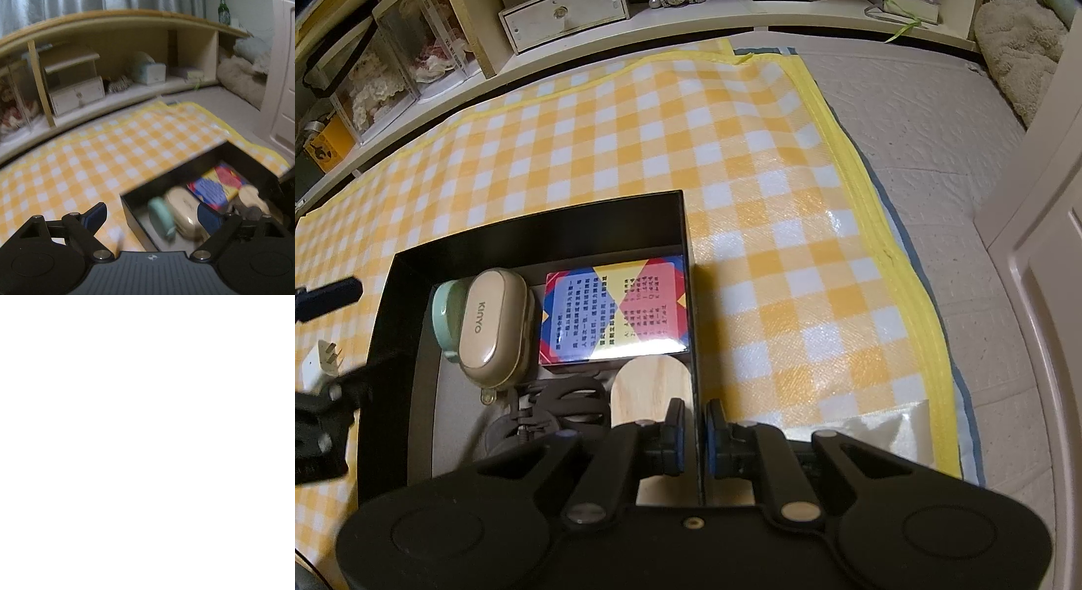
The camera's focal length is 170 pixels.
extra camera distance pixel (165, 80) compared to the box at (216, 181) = 39.6 cm
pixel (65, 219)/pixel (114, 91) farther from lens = pixel (114, 91)
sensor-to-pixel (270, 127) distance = 39.1 cm
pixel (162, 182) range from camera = 21.4 cm
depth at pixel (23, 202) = 22.3 cm
